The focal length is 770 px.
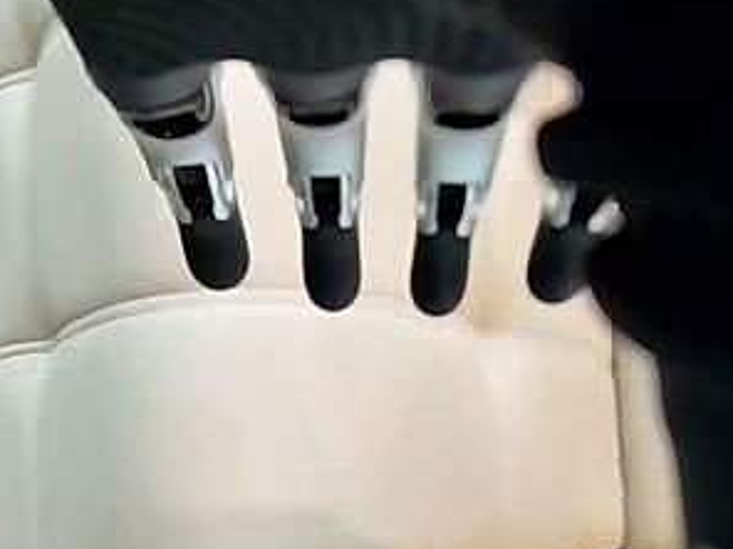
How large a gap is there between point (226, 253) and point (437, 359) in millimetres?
328

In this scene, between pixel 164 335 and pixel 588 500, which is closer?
pixel 164 335

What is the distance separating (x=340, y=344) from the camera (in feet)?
1.445

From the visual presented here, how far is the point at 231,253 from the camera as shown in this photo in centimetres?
18.2

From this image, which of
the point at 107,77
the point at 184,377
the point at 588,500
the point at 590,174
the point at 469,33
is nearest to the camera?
the point at 590,174

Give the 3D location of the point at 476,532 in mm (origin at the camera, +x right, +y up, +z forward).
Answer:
(73, -174, 501)

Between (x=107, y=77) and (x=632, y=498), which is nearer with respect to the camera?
(x=107, y=77)

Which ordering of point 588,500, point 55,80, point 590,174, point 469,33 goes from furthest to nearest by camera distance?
point 588,500 → point 55,80 → point 469,33 → point 590,174

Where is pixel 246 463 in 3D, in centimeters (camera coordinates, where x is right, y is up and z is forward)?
(-6.4, -10.0, 40.8)

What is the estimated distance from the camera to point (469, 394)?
0.519m

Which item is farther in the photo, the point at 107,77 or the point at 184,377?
the point at 184,377

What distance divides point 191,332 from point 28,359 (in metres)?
0.160

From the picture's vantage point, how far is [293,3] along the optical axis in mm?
83

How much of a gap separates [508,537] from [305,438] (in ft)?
0.662

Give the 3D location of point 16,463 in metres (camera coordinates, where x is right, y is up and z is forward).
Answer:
(-0.229, -0.126, 0.525)

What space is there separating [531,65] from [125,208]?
0.394m

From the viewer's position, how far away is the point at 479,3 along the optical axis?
0.223 ft

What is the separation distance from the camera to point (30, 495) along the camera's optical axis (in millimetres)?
508

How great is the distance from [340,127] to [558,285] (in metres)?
0.052

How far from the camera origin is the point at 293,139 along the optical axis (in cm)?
16.6

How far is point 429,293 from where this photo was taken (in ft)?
0.615

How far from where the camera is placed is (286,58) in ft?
0.306

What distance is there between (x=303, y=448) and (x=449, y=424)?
11.9 cm
